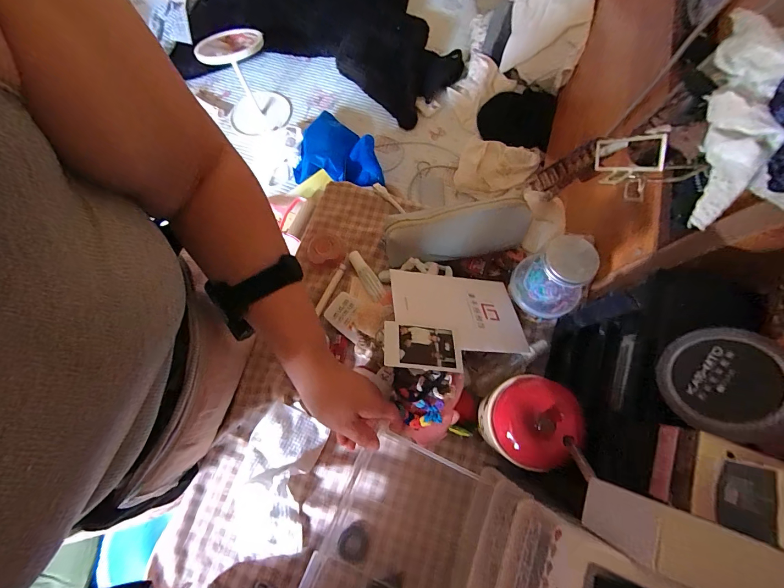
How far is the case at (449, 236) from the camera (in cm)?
48.0
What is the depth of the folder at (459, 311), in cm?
41.4
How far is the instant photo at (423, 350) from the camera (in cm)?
36.8
